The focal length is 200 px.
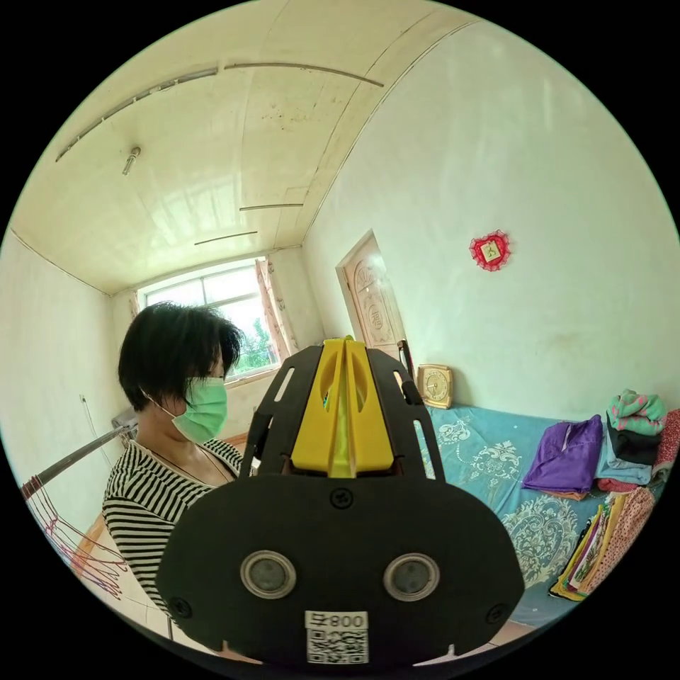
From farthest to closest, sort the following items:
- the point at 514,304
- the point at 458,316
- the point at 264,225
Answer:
1. the point at 264,225
2. the point at 458,316
3. the point at 514,304

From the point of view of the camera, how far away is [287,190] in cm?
228.4

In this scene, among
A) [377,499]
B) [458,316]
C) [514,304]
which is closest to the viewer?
[377,499]

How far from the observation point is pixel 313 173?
210.2 centimetres

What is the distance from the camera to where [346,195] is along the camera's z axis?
2257 millimetres

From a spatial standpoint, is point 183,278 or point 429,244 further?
point 183,278

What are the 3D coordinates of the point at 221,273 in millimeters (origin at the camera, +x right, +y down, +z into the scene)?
(-2649, -1605, 3698)

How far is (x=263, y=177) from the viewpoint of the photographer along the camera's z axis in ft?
6.159

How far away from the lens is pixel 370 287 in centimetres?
266.6

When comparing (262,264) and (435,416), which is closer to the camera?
(435,416)

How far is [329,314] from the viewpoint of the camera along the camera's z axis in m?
3.819

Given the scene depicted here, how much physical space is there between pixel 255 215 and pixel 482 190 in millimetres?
3107

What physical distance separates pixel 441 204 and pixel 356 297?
1.920 meters

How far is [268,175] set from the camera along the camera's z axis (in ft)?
6.143

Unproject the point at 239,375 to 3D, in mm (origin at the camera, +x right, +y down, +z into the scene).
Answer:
(-2122, 570, 3722)

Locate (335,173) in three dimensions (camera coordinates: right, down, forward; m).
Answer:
(-0.110, -2.451, 2.205)

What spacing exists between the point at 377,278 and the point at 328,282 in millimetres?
1305

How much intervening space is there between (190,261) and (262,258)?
5.082 ft

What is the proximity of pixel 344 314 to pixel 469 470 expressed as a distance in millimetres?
2841

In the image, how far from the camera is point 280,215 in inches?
112.39

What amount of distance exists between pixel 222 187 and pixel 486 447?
3716 millimetres

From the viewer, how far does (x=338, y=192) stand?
238.7cm

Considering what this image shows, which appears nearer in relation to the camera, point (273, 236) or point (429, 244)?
point (429, 244)
